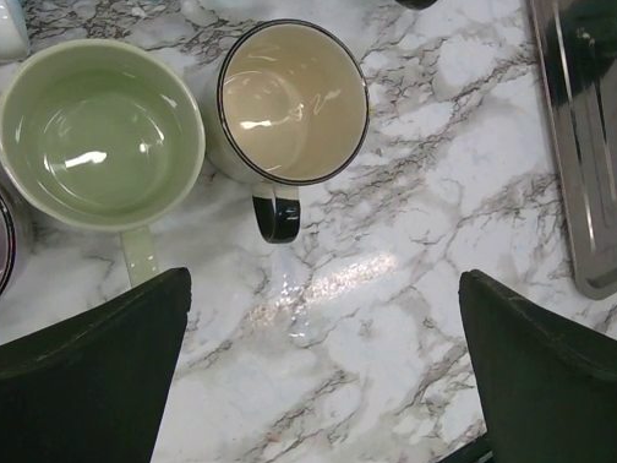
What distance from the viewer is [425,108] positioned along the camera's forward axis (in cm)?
39.2

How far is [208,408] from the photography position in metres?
0.338

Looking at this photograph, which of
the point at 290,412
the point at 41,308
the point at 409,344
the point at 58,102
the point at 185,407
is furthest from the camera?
the point at 409,344

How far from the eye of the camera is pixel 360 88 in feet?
0.901

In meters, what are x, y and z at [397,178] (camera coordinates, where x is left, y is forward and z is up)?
(-0.073, 0.386, 0.043)

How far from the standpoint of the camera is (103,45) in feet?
0.725

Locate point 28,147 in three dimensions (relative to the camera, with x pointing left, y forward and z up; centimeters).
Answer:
(14.0, 24.9, 4.2)

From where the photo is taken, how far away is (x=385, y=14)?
1.225 feet

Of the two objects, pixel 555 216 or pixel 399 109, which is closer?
pixel 399 109

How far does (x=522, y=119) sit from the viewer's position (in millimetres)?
433

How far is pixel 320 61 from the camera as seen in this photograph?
11.28 inches

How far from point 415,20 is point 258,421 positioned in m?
0.337

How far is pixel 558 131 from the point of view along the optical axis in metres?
0.444

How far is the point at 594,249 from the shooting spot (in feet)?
1.569

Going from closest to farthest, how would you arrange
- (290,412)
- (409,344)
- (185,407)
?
(185,407)
(290,412)
(409,344)

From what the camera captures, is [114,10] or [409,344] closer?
[114,10]

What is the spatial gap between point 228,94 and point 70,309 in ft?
0.552

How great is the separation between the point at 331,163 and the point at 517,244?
0.250 meters

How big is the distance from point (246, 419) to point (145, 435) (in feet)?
0.798

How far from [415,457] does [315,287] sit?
18.0 cm

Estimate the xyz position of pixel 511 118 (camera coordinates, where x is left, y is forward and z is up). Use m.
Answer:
(-0.188, 0.428, 0.105)

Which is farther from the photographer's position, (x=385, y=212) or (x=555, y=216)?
(x=555, y=216)

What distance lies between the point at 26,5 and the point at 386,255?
11.42 inches
